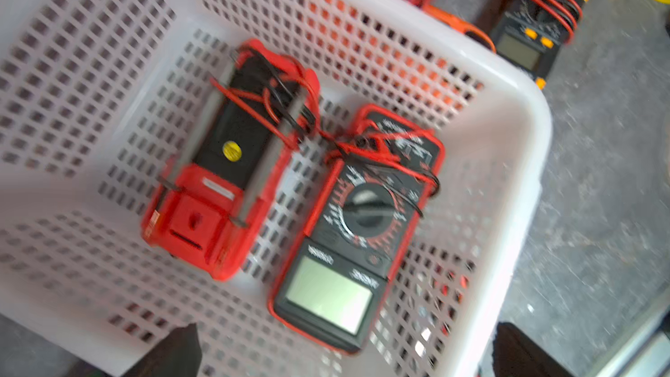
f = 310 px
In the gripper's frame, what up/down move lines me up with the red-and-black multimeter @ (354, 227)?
down by 6.5 centimeters
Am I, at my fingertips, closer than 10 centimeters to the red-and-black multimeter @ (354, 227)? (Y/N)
N
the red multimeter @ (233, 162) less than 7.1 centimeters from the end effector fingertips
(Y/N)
N
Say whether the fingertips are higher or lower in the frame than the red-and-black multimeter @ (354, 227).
lower
